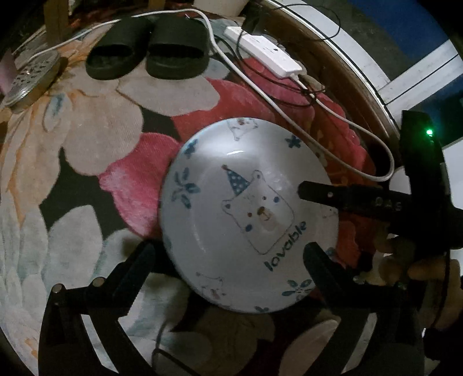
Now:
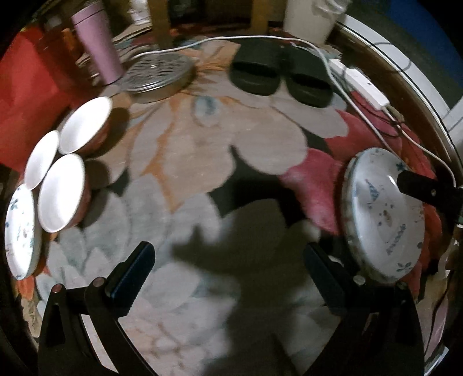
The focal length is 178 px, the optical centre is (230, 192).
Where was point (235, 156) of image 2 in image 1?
[62, 160]
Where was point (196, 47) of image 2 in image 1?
[83, 37]
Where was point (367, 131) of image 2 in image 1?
[253, 100]
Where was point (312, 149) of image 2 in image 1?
[148, 133]
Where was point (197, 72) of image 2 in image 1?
[65, 68]
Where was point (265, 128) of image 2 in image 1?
[98, 118]
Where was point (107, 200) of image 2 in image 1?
out of view
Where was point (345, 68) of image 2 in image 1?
[243, 34]
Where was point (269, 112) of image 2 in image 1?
[110, 97]
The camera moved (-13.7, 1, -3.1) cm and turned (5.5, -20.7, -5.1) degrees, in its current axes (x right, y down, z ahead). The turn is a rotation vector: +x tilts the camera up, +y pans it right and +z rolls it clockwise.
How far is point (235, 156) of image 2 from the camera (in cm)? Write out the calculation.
Same point in image 1: (62, 160)
Lens distortion: too large to triangulate
Depth ≈ 22.6 cm
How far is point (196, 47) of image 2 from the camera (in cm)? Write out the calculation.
Same point in image 1: (83, 37)
Lens distortion: too large to triangulate
Depth ≈ 34.0 cm
